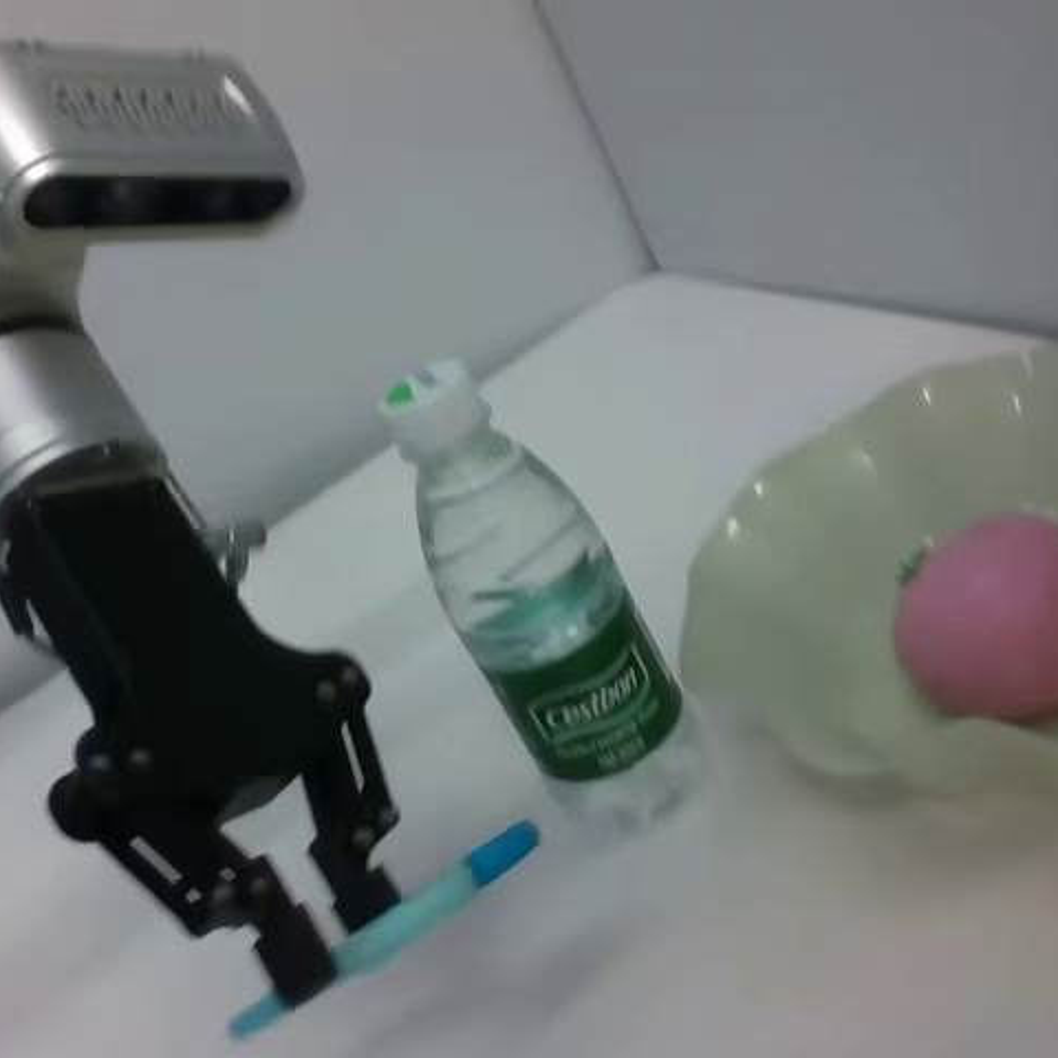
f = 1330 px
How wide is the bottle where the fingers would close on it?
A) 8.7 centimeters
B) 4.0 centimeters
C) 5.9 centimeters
C

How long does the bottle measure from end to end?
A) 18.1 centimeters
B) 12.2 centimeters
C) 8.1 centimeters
A

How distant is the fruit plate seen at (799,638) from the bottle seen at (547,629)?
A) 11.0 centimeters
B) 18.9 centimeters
A

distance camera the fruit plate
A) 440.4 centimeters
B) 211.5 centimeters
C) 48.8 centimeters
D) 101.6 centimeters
C

